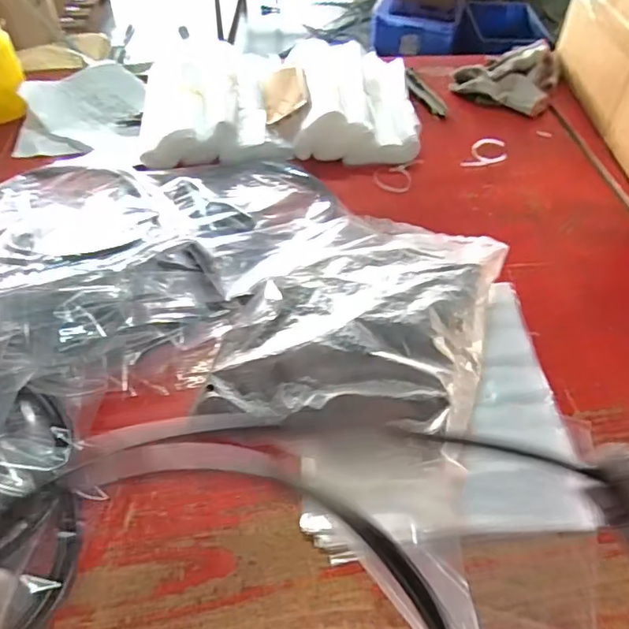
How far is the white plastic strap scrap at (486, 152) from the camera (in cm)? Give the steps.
Edge pixels: (460, 163), (507, 153)
Physical size ≈ 8.0 cm
Size in the image = √((507 − 460)² + (163 − 153)²) = 48 px
Focal length ≈ 540 px
Distance = focal length × physical size / size in the image = 540 × 8.0 / 48 = 90.0 cm
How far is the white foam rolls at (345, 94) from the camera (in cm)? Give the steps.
Edge pixels: (286, 138), (420, 137)
Physical size ≈ 23.0 cm
Size in the image = √((420 − 286)² + (138 − 137)²) = 134 px
Distance = focal length × physical size / size in the image = 540 × 23.0 / 134 = 92.7 cm
